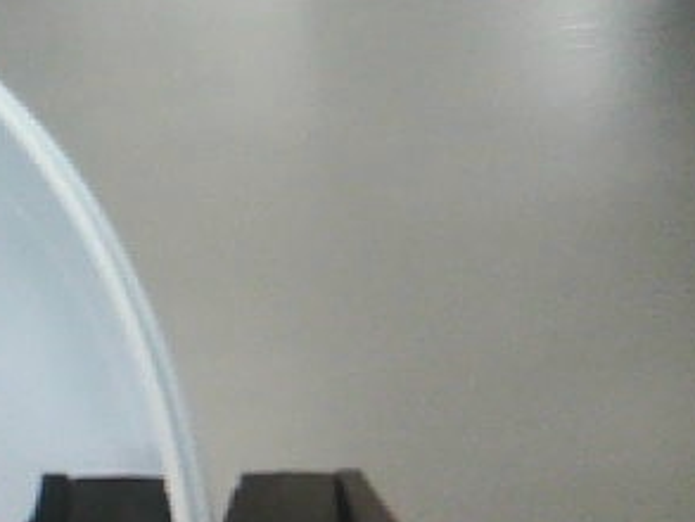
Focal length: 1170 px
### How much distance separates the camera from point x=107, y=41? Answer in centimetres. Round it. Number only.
270

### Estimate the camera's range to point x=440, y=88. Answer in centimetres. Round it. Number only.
223

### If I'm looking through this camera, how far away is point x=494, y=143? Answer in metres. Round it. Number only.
2.05

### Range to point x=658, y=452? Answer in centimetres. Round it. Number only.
144

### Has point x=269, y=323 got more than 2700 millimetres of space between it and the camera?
no

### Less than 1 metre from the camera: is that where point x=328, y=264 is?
no

